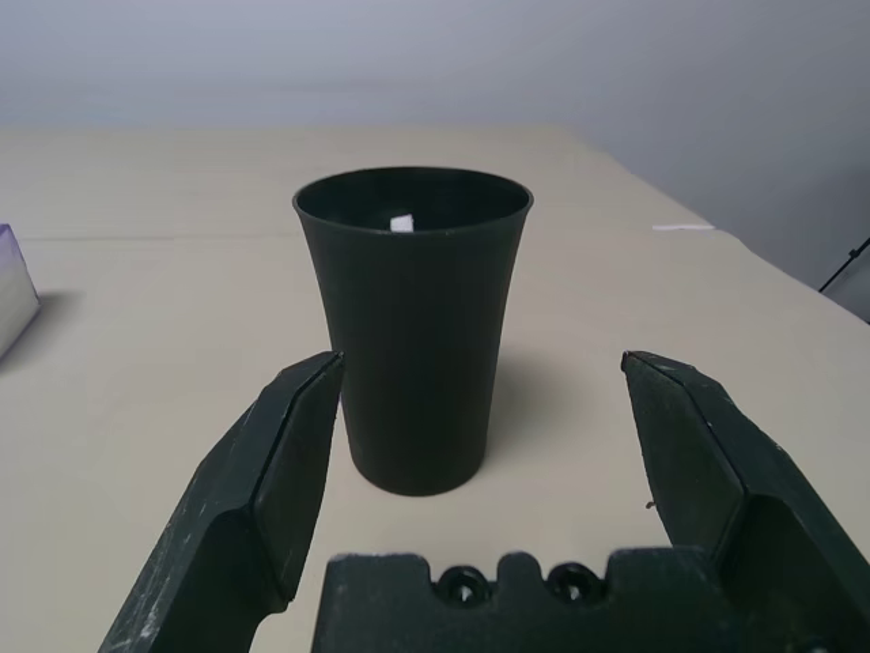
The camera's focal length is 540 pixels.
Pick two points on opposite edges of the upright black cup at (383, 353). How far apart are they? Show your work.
Actual span: about 13.1 cm
Edge pixels: (361, 472), (419, 167)
Span in the image = sqrt((419 - 361)^2 + (472 - 167)^2) = 310 px
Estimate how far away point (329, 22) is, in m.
0.98
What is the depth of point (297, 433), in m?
0.09
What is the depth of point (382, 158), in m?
0.78
